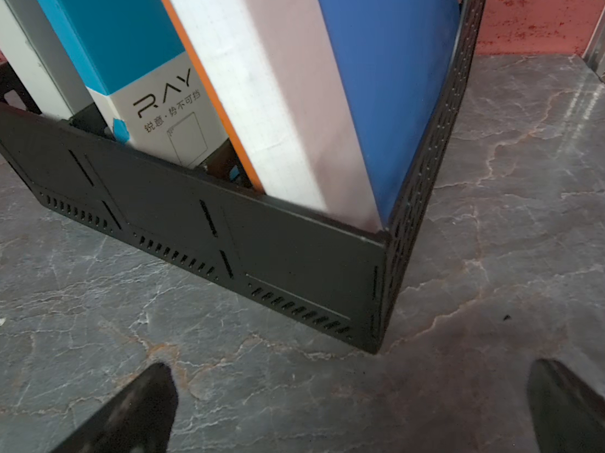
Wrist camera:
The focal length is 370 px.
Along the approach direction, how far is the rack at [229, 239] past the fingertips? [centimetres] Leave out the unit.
8.1

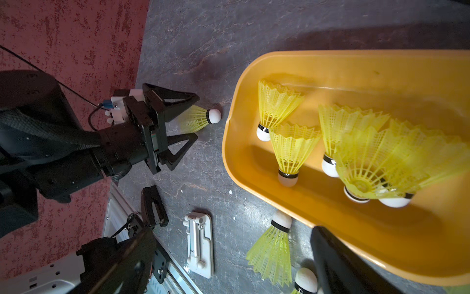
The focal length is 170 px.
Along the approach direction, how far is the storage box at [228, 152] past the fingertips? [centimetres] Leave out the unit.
15.0

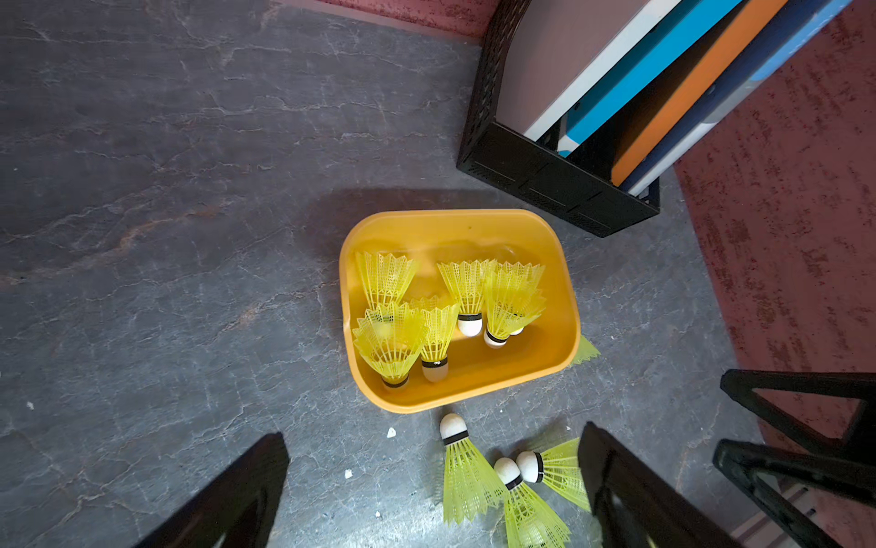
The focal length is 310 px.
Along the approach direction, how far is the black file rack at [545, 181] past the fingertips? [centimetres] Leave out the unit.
33.2

